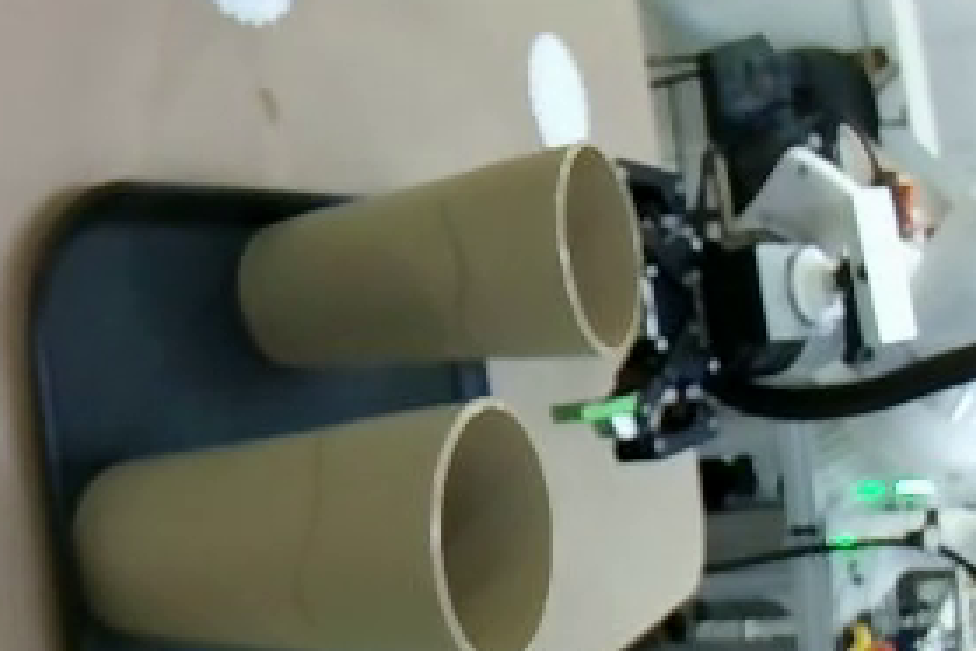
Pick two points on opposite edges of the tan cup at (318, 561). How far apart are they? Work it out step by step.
True size ≈ 16.6 cm
Edge pixels: (88, 600), (551, 523)
Apparent size = √((551 − 88)² + (600 − 523)²) = 469 px
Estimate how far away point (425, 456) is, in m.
0.368
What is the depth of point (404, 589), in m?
0.364
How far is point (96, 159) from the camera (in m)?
0.483
